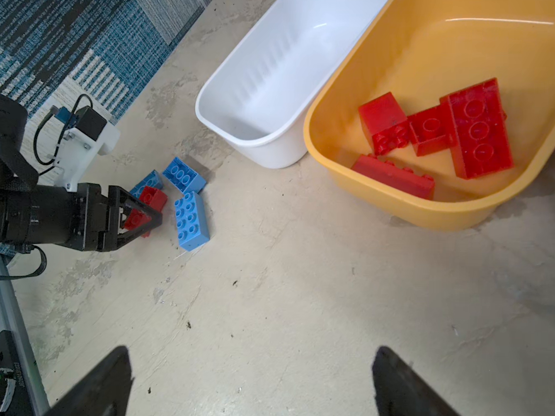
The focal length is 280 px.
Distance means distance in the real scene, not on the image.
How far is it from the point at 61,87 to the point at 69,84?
16mm

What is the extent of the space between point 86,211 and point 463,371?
0.339 m

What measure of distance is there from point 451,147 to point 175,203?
294 mm

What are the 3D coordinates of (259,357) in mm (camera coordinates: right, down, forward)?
(-18, 125, 250)

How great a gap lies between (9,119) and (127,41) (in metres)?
0.496

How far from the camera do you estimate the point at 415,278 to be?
23.4 cm

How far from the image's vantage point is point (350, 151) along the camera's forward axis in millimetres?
300

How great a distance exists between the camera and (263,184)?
33.5 cm

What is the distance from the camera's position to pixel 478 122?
0.224 meters

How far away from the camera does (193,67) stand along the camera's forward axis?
53.2 centimetres

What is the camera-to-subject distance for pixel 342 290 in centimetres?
25.0

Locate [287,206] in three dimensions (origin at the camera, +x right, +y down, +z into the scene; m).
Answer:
(0.009, -0.001, 0.308)

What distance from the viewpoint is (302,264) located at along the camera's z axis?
27.3 centimetres

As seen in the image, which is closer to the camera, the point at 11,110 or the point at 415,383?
the point at 415,383

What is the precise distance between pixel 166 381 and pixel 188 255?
0.125 metres

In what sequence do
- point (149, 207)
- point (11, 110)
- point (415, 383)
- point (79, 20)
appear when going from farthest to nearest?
1. point (79, 20)
2. point (149, 207)
3. point (11, 110)
4. point (415, 383)

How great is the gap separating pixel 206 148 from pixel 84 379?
36.2cm

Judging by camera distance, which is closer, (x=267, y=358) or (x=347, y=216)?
(x=267, y=358)

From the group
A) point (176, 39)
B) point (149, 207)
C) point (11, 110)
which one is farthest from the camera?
point (176, 39)

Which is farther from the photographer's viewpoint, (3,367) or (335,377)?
(3,367)

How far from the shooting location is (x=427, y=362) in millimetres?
208

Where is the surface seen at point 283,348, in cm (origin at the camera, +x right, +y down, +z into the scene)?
(0.4, 11.5, 24.6)

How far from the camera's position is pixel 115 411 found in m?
0.080
